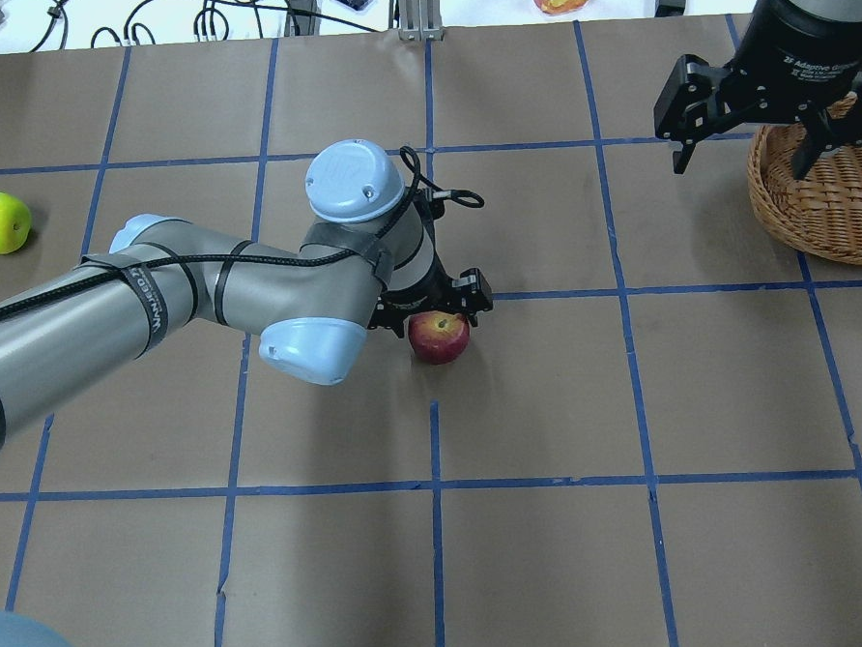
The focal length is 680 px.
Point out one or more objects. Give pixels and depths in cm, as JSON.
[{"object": "black power adapter", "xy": [303, 14], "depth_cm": 118.4}]
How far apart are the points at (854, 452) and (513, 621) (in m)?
0.437
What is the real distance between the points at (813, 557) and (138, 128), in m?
1.061
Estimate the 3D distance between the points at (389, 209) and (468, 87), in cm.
55.4
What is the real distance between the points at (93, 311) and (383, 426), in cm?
43.9
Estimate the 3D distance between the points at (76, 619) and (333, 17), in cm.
99.6
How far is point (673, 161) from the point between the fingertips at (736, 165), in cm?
5.4
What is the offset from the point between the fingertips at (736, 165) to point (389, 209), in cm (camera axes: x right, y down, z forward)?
-28.1, 3.5, 0.2
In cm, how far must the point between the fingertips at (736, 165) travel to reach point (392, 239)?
28.6
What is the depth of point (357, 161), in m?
0.539
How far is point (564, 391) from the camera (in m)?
0.825
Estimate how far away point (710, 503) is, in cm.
76.2
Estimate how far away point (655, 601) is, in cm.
72.2
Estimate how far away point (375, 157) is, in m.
0.537
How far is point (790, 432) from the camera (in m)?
0.789
